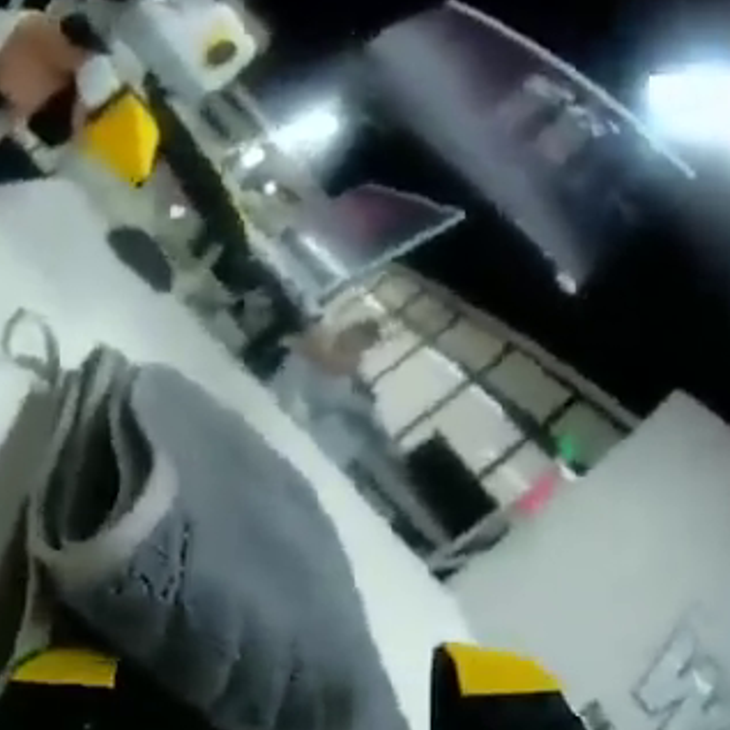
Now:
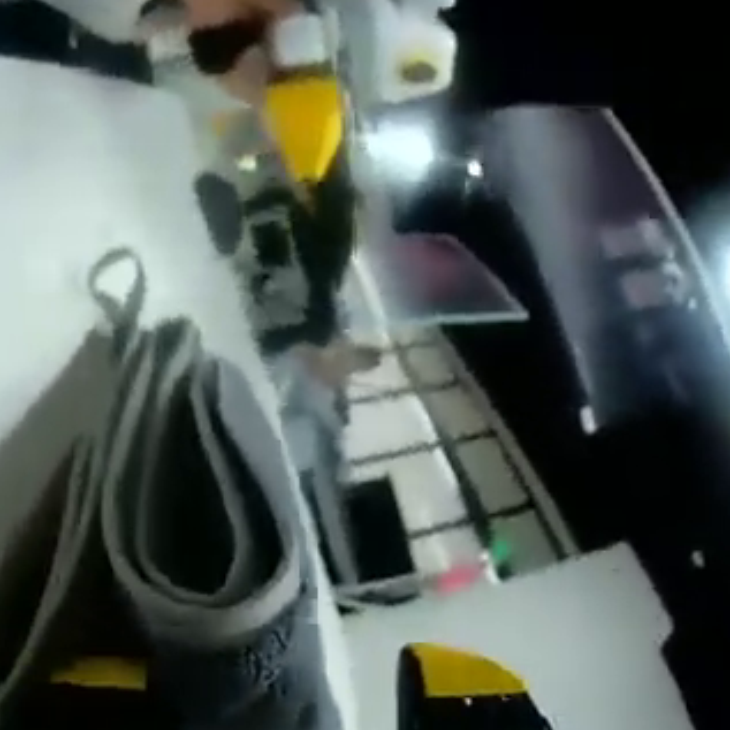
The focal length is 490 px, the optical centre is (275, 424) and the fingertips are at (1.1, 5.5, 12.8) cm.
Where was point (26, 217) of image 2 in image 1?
out of view
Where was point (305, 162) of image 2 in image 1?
[134, 173]
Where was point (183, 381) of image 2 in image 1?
[106, 396]
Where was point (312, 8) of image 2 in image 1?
[101, 49]
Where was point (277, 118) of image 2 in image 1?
[106, 151]
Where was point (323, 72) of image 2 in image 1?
[121, 95]
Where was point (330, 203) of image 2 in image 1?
[210, 201]
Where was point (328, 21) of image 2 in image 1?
[116, 53]
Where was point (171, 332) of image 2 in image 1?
[91, 362]
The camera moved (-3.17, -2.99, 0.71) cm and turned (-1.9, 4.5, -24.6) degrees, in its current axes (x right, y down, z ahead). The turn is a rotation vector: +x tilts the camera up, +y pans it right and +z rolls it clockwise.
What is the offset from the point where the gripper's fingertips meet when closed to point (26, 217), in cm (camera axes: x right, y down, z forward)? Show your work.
In image 1: out of view, so can't triangulate
Depth by eye: about 14.2 cm
Right of the camera: about -8.6 cm
Down from the camera: about -7.1 cm
From the fingertips = (right, down, depth) - fingertips = (-8.6, -7.1, 14.2) - (1.1, 5.5, 12.8) = (-9.7, -12.6, 1.4) cm
Between the fingers? no
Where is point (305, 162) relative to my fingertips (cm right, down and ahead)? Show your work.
In image 1: (134, 173)
Lens distortion: too large to triangulate
Depth by eye: about 15.4 cm
Right of the camera: about 1.0 cm
Down from the camera: about -9.2 cm
From the fingertips = (right, down, depth) - fingertips = (1.0, -9.2, 15.4) - (1.1, 5.5, 12.8) = (-0.1, -14.7, 2.6) cm
Between the fingers? no
